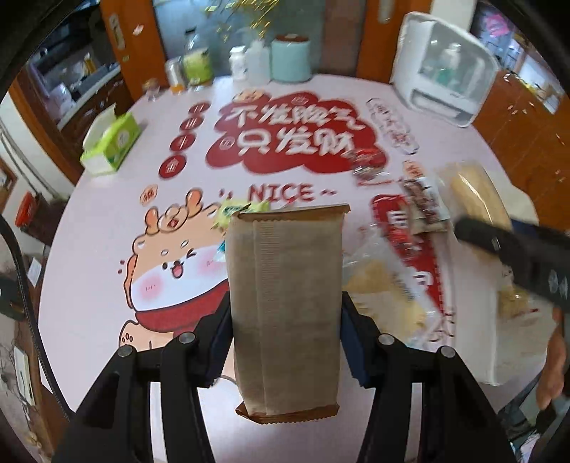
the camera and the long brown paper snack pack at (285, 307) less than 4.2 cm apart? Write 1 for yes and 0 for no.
0

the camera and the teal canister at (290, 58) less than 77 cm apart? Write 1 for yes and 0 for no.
1

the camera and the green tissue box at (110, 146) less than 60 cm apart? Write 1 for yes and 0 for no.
1

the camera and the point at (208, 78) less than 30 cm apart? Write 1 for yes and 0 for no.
0

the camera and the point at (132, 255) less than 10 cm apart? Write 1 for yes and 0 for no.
0

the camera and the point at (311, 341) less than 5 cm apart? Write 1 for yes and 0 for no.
0

